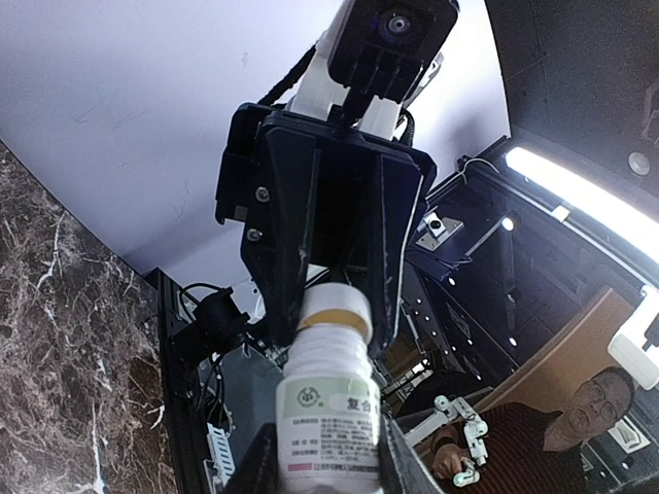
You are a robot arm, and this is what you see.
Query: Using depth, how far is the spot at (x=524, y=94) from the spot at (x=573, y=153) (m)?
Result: 0.862 metres
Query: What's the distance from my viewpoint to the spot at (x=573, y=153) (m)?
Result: 2.132 metres
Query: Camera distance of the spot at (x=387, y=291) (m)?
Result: 0.111 metres
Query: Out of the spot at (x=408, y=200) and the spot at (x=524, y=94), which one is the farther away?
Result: the spot at (x=524, y=94)
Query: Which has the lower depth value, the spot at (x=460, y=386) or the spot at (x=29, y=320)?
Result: the spot at (x=29, y=320)
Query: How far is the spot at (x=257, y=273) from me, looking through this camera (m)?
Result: 0.143 metres
